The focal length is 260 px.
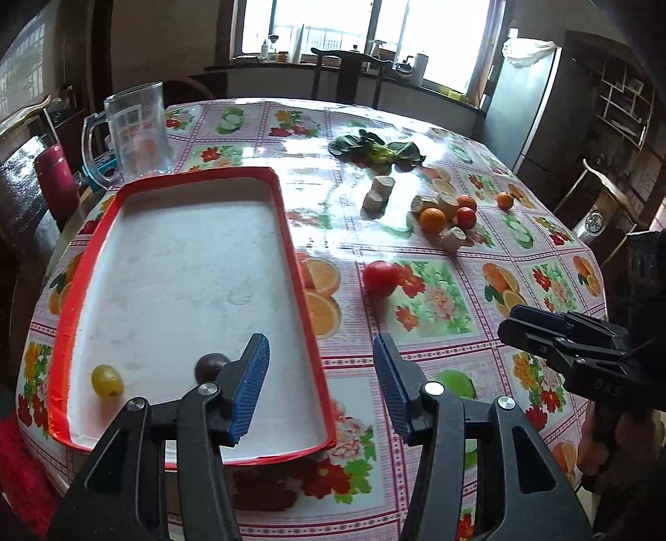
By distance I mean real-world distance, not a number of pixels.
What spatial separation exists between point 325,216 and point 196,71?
1.62m

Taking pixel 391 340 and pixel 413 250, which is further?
pixel 413 250

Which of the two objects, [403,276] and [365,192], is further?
[365,192]

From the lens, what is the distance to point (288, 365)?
0.17 metres

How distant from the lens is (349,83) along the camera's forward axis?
1.17 metres

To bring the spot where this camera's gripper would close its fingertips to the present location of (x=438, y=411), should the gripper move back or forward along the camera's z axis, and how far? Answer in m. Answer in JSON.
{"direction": "back", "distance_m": 0.066}

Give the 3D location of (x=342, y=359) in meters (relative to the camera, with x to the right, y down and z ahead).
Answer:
(0.017, 0.064, 0.181)

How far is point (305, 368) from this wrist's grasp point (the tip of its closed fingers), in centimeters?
5.3

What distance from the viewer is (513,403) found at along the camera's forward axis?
2.37 inches

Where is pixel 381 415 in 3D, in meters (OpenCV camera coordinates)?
(0.043, 0.099, 0.155)

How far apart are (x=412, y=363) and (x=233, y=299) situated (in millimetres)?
153

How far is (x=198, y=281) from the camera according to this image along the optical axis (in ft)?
0.68

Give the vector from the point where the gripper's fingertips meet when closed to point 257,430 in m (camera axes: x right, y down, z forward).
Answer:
(-0.040, 0.066, 0.007)

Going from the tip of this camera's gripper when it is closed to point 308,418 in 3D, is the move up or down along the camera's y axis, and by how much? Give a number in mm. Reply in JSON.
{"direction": "down", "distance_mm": 60}

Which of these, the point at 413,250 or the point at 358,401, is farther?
the point at 413,250

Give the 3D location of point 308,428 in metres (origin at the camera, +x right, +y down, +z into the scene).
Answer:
(-0.007, 0.101, 0.144)

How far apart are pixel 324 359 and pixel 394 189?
283mm

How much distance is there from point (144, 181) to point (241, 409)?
1.014 ft

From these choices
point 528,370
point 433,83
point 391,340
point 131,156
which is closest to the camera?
point 391,340

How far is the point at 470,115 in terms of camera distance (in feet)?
4.41

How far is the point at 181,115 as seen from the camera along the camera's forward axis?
1.231ft

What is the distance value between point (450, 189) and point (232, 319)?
40.7 centimetres

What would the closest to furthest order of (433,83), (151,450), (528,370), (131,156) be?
(151,450) < (528,370) < (131,156) < (433,83)

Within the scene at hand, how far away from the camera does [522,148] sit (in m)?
1.02

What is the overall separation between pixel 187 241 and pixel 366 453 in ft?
0.80

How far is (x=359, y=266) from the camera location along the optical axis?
24.5 centimetres

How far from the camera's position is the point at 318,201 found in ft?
1.01
